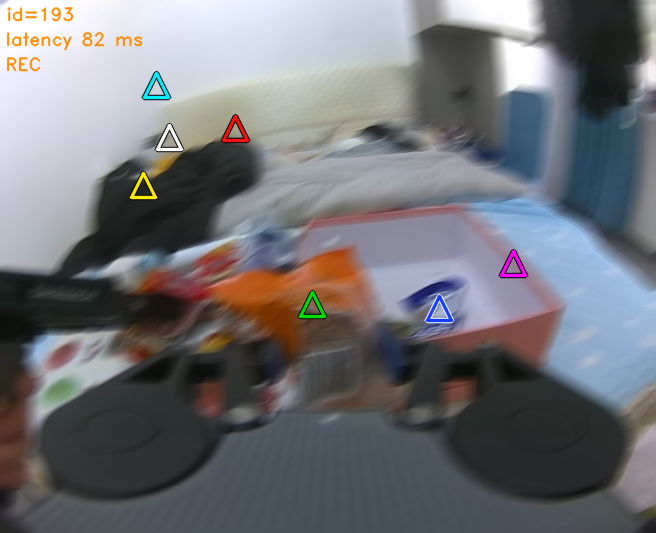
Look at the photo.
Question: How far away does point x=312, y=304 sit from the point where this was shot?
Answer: 116 millimeters or so.

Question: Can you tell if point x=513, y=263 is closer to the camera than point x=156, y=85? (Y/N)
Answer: Y

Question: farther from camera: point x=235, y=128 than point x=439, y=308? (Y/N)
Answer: Y

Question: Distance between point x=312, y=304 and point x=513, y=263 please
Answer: approx 363 millimeters

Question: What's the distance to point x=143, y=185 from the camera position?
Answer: It's about 774 millimeters away.

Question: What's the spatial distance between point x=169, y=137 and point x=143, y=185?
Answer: Roughly 1414 millimeters.

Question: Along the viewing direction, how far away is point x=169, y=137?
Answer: Close to 1876 millimeters.

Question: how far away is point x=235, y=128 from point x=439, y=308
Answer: Close to 1939 millimeters.

